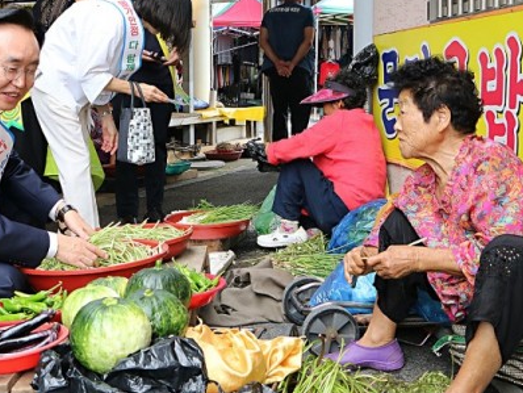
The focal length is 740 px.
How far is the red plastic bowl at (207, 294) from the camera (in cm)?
337.7
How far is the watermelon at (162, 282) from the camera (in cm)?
302.9
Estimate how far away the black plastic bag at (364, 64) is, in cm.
589.8
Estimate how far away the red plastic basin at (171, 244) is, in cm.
425.0
